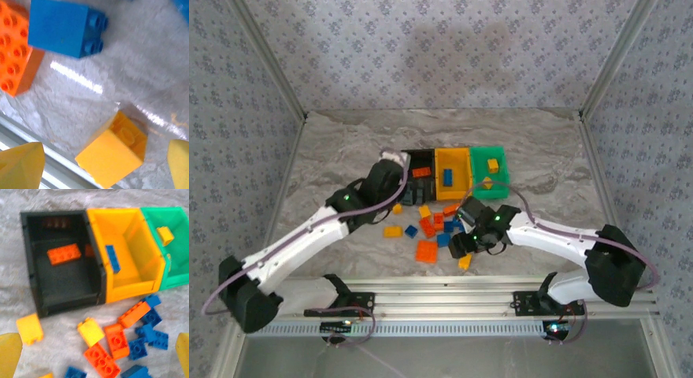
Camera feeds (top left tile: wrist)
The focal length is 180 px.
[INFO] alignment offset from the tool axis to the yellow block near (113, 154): 0.2 inches to the right, 0.9 inches down
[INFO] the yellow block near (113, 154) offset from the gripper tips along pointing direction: 0.6 inches
